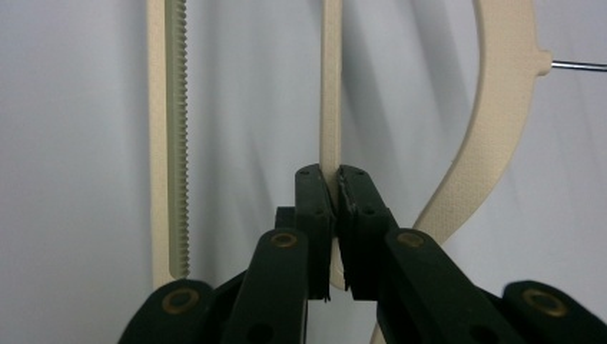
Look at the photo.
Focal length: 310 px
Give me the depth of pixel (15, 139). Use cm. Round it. about 12 centimeters
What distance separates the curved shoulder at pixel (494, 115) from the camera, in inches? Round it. about 3 inches
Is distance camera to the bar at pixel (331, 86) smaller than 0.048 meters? no
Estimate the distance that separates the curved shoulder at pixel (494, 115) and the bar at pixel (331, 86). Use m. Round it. about 0.05 meters
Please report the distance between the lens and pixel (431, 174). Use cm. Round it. about 16 centimeters
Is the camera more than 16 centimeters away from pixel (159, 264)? no
